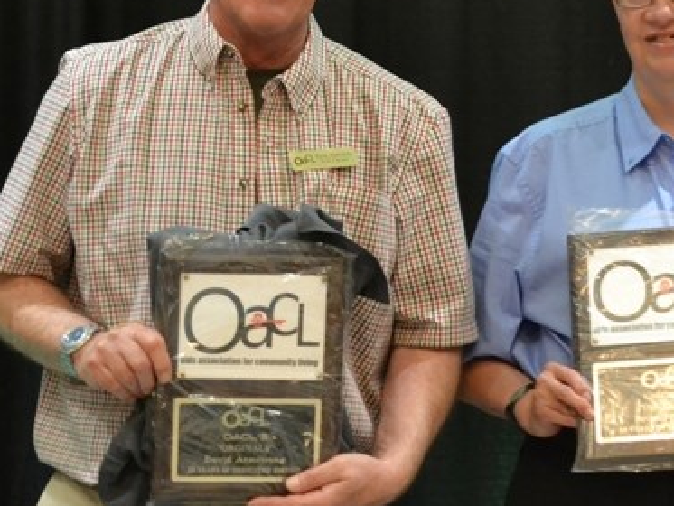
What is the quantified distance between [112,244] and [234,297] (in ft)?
0.97

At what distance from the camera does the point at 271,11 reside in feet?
6.97

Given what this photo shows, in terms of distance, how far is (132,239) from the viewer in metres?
2.13

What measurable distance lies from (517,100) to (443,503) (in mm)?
875

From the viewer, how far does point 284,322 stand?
193 centimetres

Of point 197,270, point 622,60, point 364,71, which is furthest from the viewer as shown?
point 622,60

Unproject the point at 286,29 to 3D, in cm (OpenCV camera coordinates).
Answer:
(-8, -34, 215)

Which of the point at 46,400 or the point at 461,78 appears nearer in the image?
the point at 46,400

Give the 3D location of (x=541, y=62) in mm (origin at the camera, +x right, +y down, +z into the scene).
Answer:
(439, -410, 2968)

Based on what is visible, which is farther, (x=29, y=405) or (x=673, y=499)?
(x=29, y=405)

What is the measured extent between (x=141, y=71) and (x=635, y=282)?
83cm

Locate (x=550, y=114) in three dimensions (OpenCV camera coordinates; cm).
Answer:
(46, -30, 299)

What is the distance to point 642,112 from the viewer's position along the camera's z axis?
7.52ft

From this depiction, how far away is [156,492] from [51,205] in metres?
0.50

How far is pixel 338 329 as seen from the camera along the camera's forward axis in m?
1.96

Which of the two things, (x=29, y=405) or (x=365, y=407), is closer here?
(x=365, y=407)

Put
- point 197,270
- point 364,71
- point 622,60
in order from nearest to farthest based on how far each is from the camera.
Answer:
point 197,270
point 364,71
point 622,60

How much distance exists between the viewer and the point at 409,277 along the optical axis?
2.25 m

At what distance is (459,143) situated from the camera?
2.99m

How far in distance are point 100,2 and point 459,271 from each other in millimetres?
1166

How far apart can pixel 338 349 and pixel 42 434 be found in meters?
0.54

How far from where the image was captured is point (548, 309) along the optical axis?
7.42ft

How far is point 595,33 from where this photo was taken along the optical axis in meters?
2.96
